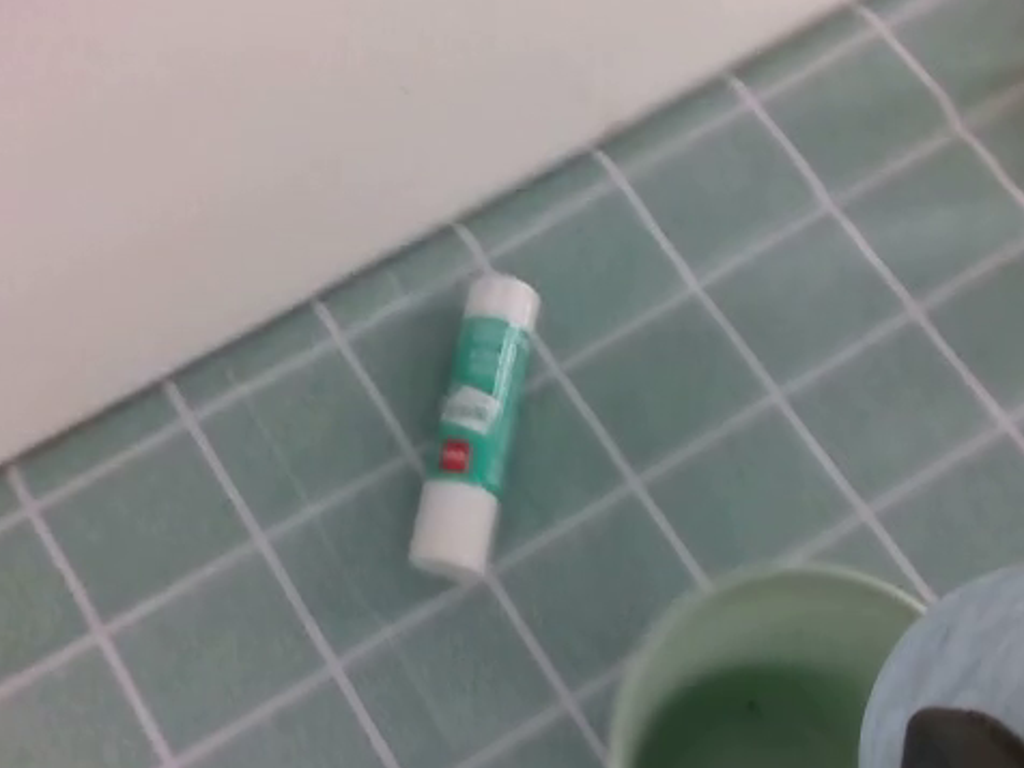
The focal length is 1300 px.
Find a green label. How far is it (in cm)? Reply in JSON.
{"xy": [485, 377], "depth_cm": 35.4}
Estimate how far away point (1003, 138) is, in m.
0.397
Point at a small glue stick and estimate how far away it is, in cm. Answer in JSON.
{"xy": [457, 517], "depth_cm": 34.3}
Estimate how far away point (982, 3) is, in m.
0.413
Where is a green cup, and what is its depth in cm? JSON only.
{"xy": [743, 695], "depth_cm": 33.1}
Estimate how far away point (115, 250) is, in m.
0.332
